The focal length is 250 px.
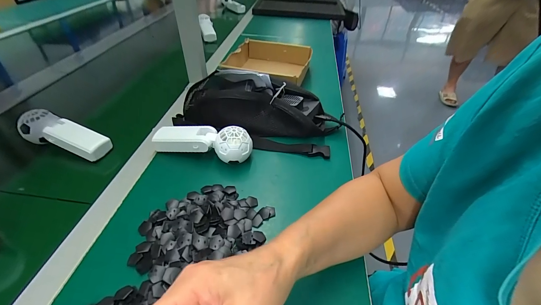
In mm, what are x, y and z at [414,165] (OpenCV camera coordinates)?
(150, 14, 264)

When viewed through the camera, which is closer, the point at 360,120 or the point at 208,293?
the point at 208,293

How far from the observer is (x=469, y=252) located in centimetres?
18.4

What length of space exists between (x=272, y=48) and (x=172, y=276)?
659mm

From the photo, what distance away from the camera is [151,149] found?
0.449 meters

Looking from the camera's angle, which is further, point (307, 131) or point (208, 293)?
point (307, 131)

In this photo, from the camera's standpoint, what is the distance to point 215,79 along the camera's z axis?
1.713 feet

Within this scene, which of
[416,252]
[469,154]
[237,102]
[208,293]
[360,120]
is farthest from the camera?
[360,120]

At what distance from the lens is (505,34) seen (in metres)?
1.755

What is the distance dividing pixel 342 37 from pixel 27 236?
227.2cm

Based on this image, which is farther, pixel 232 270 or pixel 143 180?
pixel 143 180

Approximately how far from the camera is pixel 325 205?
0.910 ft

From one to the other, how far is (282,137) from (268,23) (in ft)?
2.900

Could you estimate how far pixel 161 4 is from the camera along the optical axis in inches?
94.81

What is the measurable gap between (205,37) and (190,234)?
0.773 metres

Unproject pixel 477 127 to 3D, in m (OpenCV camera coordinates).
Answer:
(0.157, -0.019, 0.193)

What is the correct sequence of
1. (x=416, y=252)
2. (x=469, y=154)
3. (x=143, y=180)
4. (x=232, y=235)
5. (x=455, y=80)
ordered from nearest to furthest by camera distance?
(x=469, y=154)
(x=416, y=252)
(x=232, y=235)
(x=143, y=180)
(x=455, y=80)

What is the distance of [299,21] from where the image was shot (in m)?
1.142

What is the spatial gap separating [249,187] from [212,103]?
18.0 cm

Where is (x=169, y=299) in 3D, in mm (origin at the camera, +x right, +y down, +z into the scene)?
(-66, 95, 164)

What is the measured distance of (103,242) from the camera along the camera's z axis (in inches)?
13.22

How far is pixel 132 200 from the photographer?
383mm

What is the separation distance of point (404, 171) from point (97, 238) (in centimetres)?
39.0
